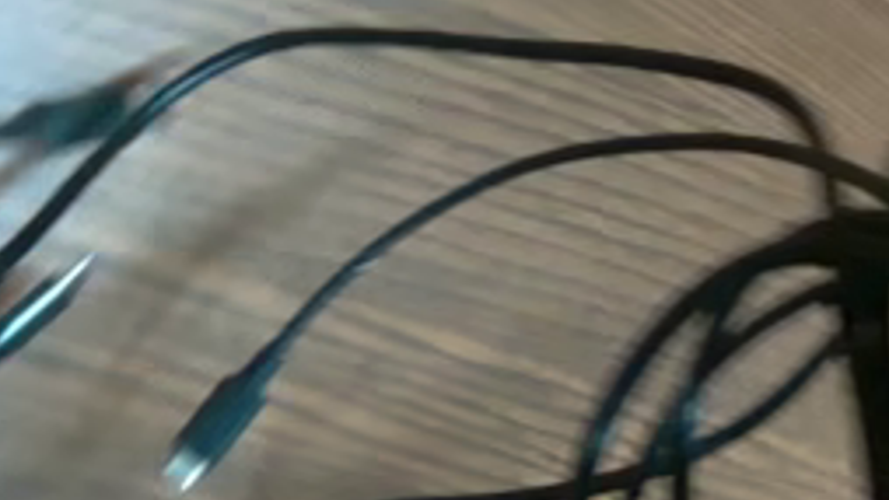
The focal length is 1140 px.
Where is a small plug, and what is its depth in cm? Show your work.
Position in the image: (222, 421)
Opposite edges: (169, 484), (270, 358)
Size in pixels = √((270 - 169)² + (484 - 358)²) = 161 px
Physical size ≈ 4.8 cm
Depth = focal length · physical size / size in pixels = 1140 · 4.8 / 161 = 34.0 cm
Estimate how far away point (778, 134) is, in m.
0.49
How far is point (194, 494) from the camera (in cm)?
34.5
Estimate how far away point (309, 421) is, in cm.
36.5
